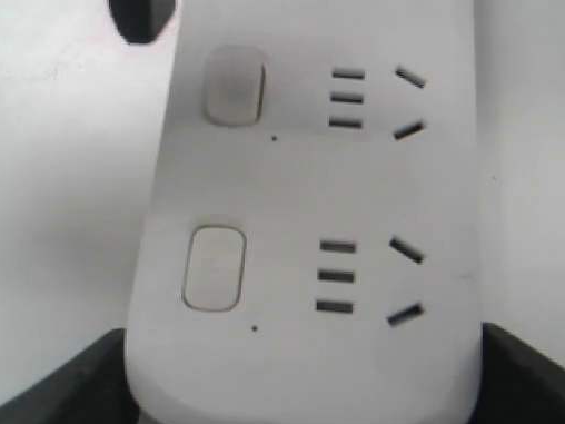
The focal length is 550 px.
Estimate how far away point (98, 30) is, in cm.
15.9
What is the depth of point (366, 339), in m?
0.10
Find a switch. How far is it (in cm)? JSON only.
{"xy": [216, 256], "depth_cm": 10.3}
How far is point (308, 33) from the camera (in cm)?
11.9
